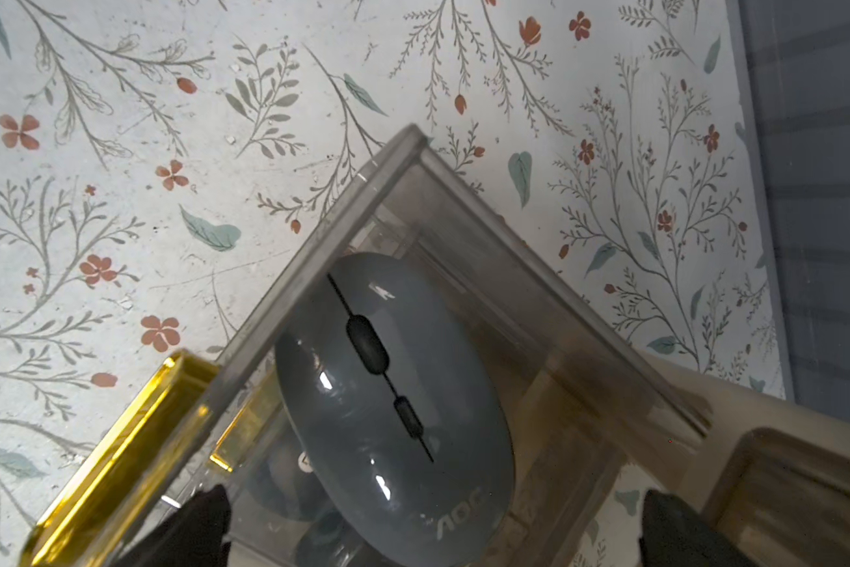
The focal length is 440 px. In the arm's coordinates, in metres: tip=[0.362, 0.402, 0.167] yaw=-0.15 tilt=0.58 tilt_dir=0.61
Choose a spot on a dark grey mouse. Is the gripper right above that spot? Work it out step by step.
Dark grey mouse: pixel (387, 388)
Going straight down, the gripper lands at: (370, 417)
Gap right in the image ≈ 0.006 m
Gap up in the image ≈ 0.009 m
Image right, in the arm's axes = (cos(yaw), sin(yaw)) = (cos(-0.15), sin(-0.15)) = (0.989, -0.149)
Image up, in the arm's axes = (-sin(yaw), cos(yaw)) = (0.149, 0.989)
Move = gap right * image right + gap up * image up = 0.006 * (0.989, -0.149) + 0.009 * (0.149, 0.989) = (0.007, 0.008) m
Target = tip + move = (0.362, 0.402) + (0.007, 0.008) = (0.369, 0.410) m
Length of the move = sqrt(0.007^2 + 0.008^2) = 0.011 m
Lined up (within 0.02 m)? 0.011 < 0.02, so yes
